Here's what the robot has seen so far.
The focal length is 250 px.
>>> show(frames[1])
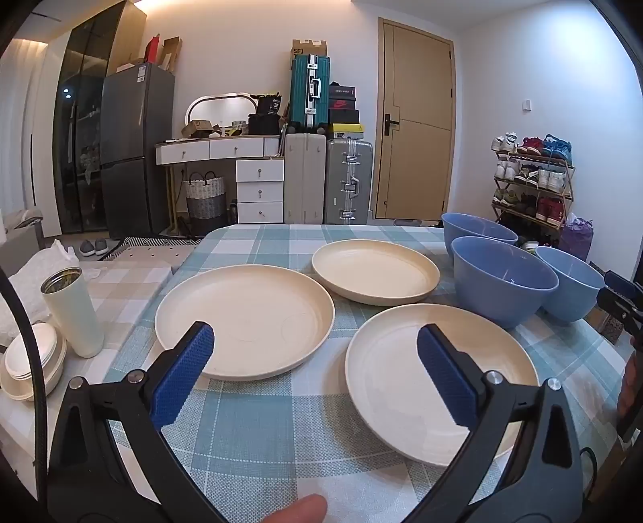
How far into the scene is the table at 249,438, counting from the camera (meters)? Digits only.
0.17
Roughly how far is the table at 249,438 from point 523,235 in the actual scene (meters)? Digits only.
2.47
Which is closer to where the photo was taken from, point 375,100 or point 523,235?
point 523,235
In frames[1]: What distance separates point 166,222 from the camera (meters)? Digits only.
2.28
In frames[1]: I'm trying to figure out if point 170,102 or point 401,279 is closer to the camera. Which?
point 401,279
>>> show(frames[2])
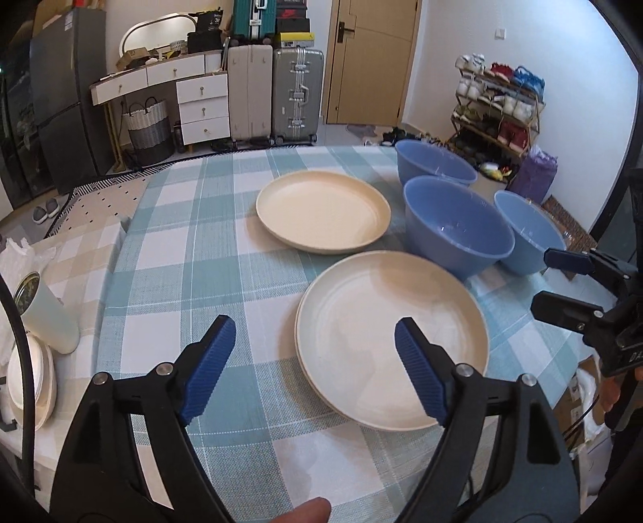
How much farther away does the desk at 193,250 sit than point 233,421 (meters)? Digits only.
0.17
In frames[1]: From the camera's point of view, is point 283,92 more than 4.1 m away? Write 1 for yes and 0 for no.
0
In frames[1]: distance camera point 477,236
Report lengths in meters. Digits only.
0.41
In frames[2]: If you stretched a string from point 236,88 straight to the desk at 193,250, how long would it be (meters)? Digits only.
1.86
